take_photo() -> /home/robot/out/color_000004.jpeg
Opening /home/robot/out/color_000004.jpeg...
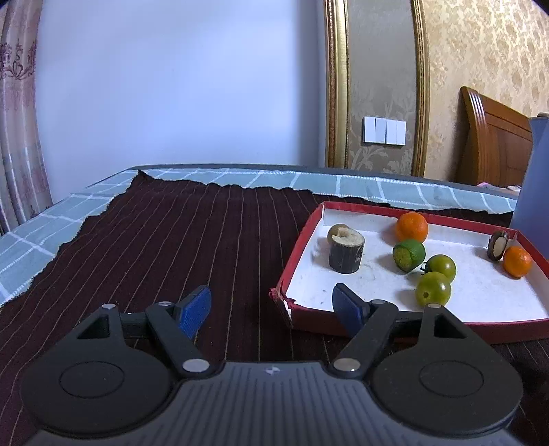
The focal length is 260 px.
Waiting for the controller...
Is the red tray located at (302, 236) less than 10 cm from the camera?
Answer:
No
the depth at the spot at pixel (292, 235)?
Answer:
That's 32 cm.
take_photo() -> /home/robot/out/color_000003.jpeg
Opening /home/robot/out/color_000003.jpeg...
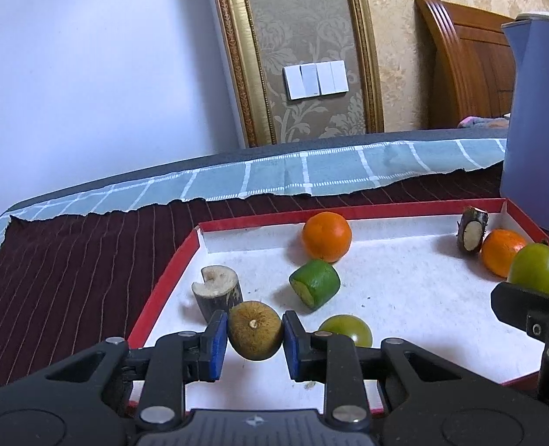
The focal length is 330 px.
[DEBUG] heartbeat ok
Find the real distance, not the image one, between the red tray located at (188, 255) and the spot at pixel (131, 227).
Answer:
Estimated: 17 cm.
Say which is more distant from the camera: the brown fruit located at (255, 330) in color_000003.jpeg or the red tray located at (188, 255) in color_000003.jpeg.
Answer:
That would be the red tray.
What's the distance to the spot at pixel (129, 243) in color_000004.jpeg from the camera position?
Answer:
Looks like 31 cm.
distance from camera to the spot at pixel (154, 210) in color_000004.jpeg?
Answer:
It's 40 cm away.
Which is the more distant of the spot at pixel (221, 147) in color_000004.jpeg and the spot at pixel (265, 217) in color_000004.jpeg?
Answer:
The spot at pixel (221, 147) in color_000004.jpeg, it's more distant.
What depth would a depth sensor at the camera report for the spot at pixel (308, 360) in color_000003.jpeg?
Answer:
That's 10 cm.
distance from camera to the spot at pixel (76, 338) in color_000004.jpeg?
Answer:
It's 6 cm away.
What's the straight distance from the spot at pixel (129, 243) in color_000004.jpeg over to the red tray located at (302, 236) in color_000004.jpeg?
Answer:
Estimated: 23 cm.
